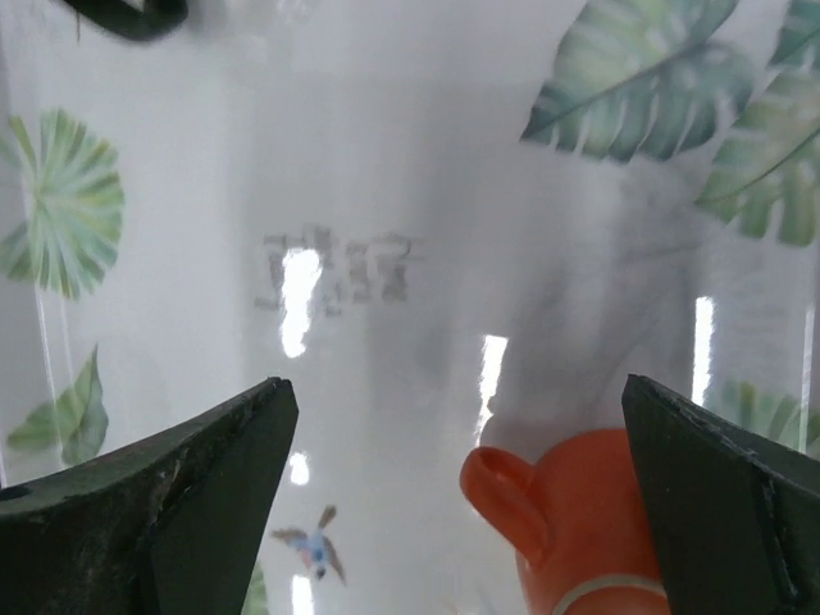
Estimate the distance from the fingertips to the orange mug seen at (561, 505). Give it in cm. roughly 4.1 centimeters
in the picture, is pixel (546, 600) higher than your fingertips no
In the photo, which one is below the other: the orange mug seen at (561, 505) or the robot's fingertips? the orange mug seen at (561, 505)
